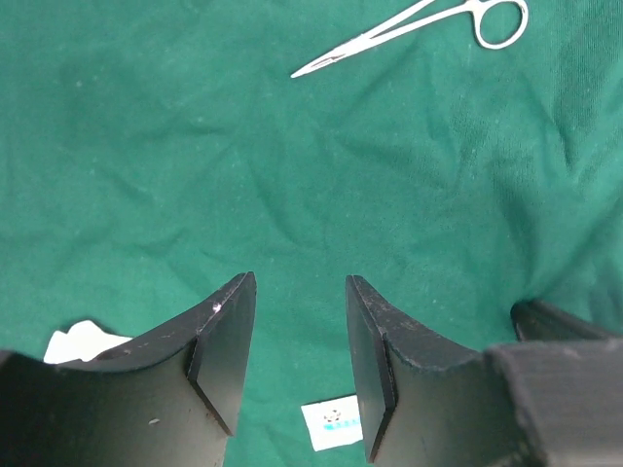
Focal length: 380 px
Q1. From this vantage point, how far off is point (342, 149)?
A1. 21.1 cm

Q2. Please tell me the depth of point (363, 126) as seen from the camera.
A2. 20.8 cm

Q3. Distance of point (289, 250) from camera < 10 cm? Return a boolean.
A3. false

